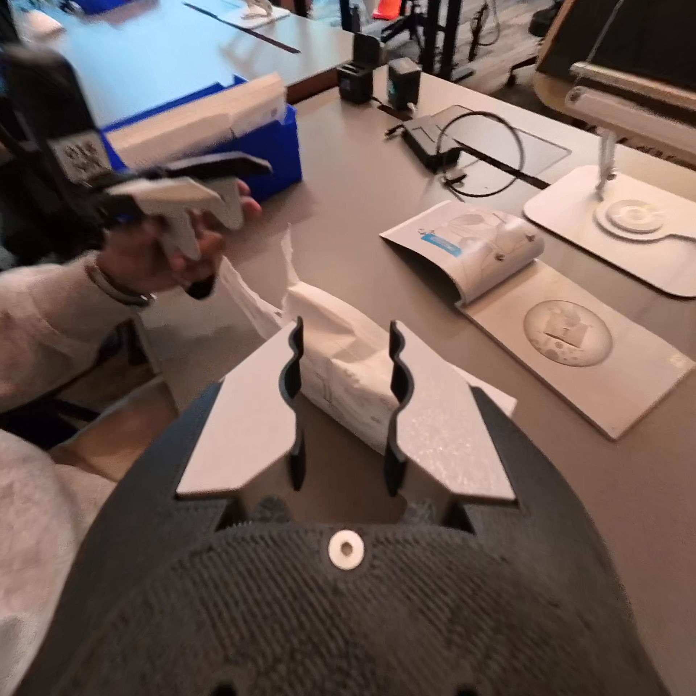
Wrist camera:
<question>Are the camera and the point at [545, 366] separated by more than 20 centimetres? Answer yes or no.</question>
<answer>yes</answer>
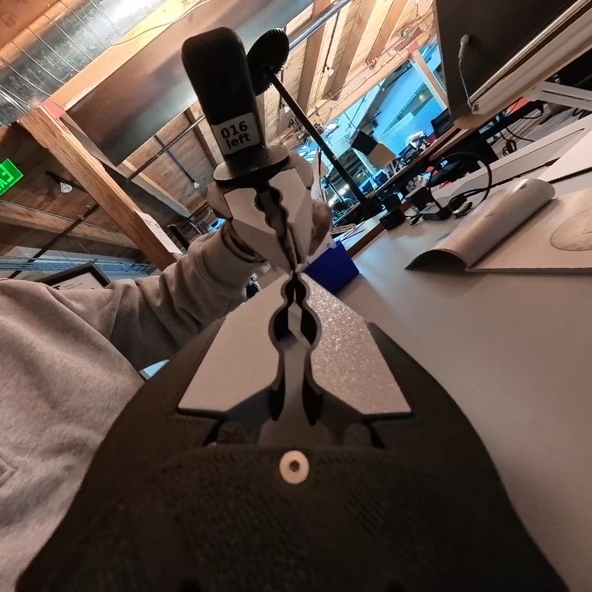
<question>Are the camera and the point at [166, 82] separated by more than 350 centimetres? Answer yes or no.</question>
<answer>no</answer>
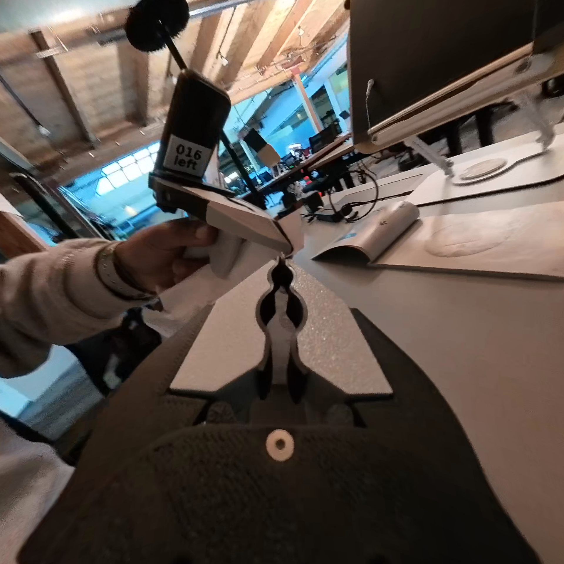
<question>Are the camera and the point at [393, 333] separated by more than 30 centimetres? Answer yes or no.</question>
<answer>no</answer>
